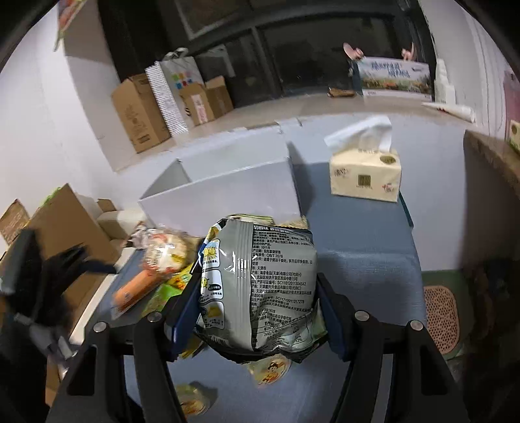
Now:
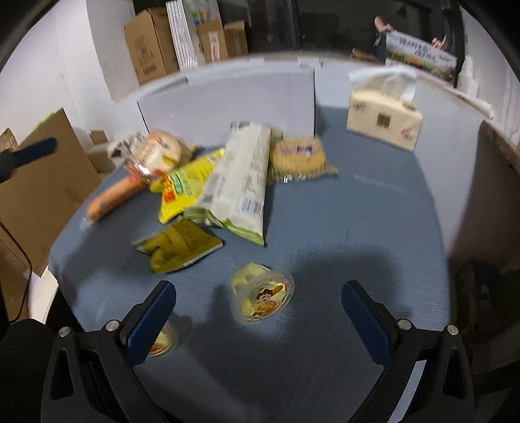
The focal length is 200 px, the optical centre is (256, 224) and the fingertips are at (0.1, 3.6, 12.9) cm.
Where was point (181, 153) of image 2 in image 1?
[187, 249]
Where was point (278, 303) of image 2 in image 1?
[279, 373]
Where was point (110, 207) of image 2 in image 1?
[135, 300]
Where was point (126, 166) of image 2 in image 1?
[142, 265]
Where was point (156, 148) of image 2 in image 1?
[164, 249]
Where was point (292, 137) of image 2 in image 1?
[281, 225]
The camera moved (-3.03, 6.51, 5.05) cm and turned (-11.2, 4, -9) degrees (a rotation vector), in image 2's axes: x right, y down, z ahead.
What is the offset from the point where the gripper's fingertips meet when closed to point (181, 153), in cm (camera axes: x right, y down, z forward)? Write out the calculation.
Same point in image 1: (187, 249)
Lens distortion: too large to triangulate
Depth: about 26.8 cm
Right of the camera: about -11.1 cm
Down from the camera: about -10.5 cm
Offset = (right, down, depth) - fingertips = (-11.1, -10.5, 26.8) - (0.1, 3.6, 12.9) = (-11.2, -14.1, 13.9) cm
Between the fingers? no
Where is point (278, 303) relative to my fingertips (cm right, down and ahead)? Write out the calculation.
Same point in image 1: (279, 373)
Lens distortion: too large to triangulate
Depth: about 13.7 cm
Right of the camera: about 1.6 cm
Down from the camera: about 5.7 cm
Offset = (right, down, depth) - fingertips = (1.6, 5.7, 13.7) - (0.1, 3.6, 12.9) = (1.5, 2.1, 0.8) cm
Between the fingers? no
